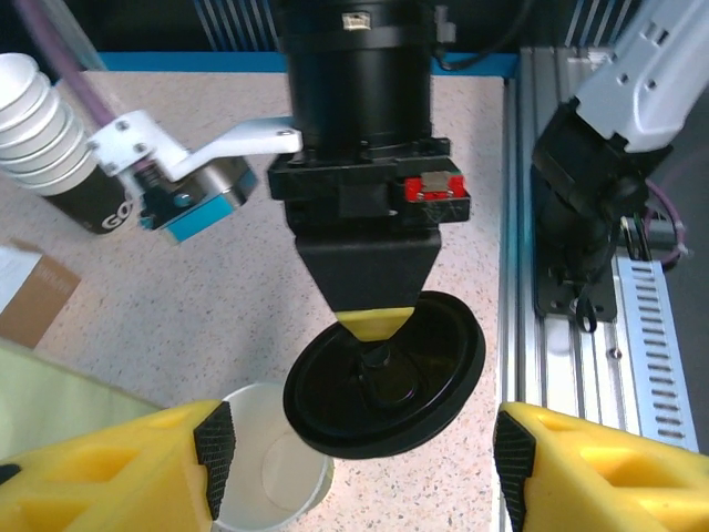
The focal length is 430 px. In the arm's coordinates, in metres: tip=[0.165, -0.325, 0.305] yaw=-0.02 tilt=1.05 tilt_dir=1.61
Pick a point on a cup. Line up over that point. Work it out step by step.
Cup: at (279, 479)
Going straight down, the gripper lands at: (400, 509)
Offset right in the image ≈ -0.098 m
Offset up in the image ≈ 0.021 m
Image right, in the arm's axes = (cos(yaw), sin(yaw)) = (cos(-0.02), sin(-0.02)) = (1.000, -0.020)
Image up, in the arm's axes = (-sin(yaw), cos(yaw)) = (0.020, 1.000)
Move = offset right × image right + offset up × image up = -0.098 × (1.000, -0.020) + 0.021 × (0.020, 1.000) = (-0.098, 0.023) m
Goal = tip + move = (0.165, -0.325) + (-0.098, 0.023) = (0.067, -0.302) m
Length of the move = √((-0.098)² + 0.023²) = 0.101 m
Lined up before the move (within 0.02 m)? 0.101 ≥ 0.02, so no
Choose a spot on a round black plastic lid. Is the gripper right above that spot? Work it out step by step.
Round black plastic lid: at (360, 399)
Going straight down, the gripper lands at: (400, 509)
Offset right in the image ≈ -0.011 m
Offset up in the image ≈ 0.033 m
Image right, in the arm's axes = (cos(yaw), sin(yaw)) = (cos(-0.02), sin(-0.02)) = (1.000, -0.020)
Image up, in the arm's axes = (-sin(yaw), cos(yaw)) = (0.020, 1.000)
Move = offset right × image right + offset up × image up = -0.011 × (1.000, -0.020) + 0.033 × (0.020, 1.000) = (-0.010, 0.033) m
Goal = tip + move = (0.165, -0.325) + (-0.010, 0.033) = (0.155, -0.292) m
Length of the move = √((-0.010)² + 0.033²) = 0.034 m
Lined up (within 0.02 m)? 0.034 ≥ 0.02, so no
